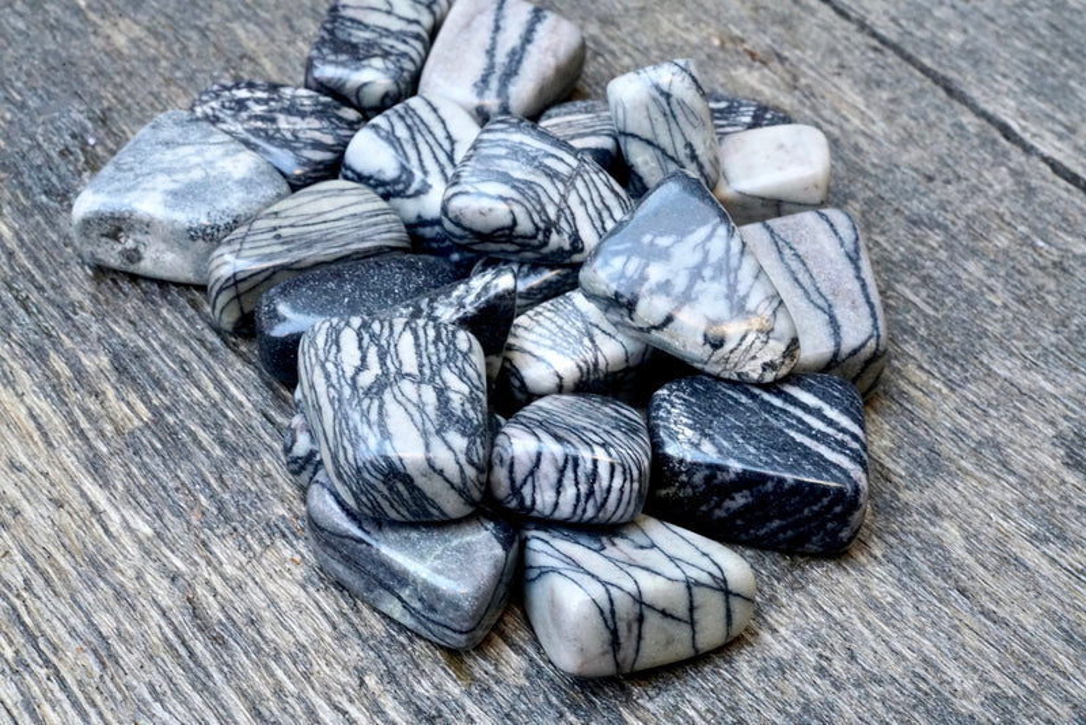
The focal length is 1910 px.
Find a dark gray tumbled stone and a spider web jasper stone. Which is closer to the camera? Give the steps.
Dark gray tumbled stone: pixel (173, 198), depth ≈ 23.3 cm
Spider web jasper stone: pixel (631, 595), depth ≈ 19.9 cm
Compare the depths: 19.9 < 23.3
Answer: spider web jasper stone
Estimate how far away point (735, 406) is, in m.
0.215
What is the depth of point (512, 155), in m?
0.227
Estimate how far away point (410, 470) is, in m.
0.197
